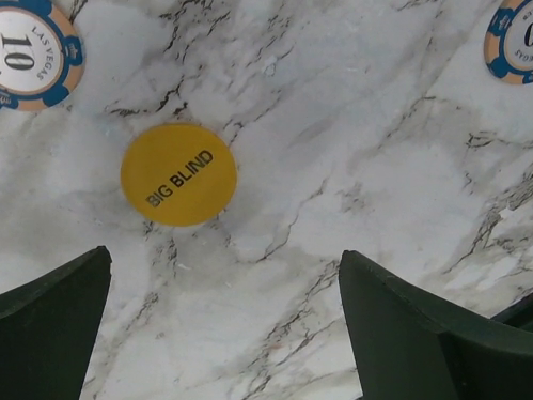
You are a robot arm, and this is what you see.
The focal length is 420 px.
how far in front of the tool tip is the yellow disc, along the approach
In centimeters, please. A rough figure will do.
4 centimeters
The yellow disc, left of the hand or right of it?
Left
